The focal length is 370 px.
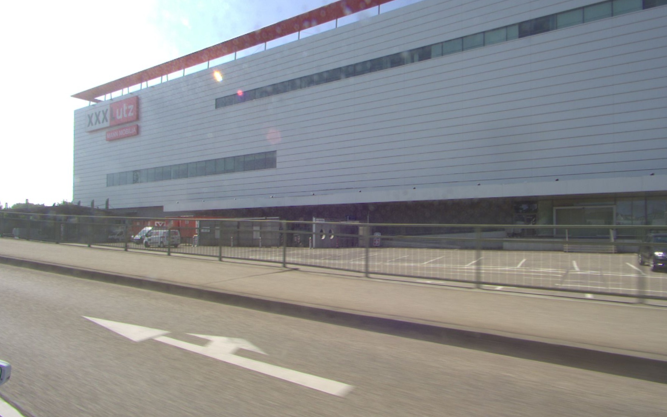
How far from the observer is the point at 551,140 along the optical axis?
36.1 meters

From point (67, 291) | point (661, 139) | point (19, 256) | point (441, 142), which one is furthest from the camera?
point (441, 142)

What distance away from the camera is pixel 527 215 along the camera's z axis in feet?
122

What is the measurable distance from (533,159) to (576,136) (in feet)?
13.1

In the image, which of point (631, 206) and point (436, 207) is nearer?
point (631, 206)

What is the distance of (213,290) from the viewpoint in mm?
6972

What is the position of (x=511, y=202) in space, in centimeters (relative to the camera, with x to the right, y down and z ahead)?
(1846, -56, 3824)

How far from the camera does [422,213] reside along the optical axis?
141 feet

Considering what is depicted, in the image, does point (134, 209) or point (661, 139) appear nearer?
point (661, 139)

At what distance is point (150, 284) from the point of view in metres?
7.99

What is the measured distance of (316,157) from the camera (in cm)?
5028

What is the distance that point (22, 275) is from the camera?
9.66 metres

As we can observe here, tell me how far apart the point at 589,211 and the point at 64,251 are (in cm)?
3932

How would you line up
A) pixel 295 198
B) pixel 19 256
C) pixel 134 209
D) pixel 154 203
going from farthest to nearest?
pixel 134 209
pixel 154 203
pixel 295 198
pixel 19 256

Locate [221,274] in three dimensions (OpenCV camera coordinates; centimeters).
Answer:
(-264, 150, 874)

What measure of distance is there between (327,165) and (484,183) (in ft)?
65.1

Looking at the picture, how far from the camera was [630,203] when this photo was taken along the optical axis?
33.1 m

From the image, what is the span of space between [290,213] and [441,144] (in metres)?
22.7

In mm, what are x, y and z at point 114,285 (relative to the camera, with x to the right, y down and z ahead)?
(-4982, 1684, 8445)

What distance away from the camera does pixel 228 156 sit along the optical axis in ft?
193

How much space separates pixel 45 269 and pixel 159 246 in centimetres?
323

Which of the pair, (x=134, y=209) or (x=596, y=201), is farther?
(x=134, y=209)

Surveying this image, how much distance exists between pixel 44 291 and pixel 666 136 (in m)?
42.8
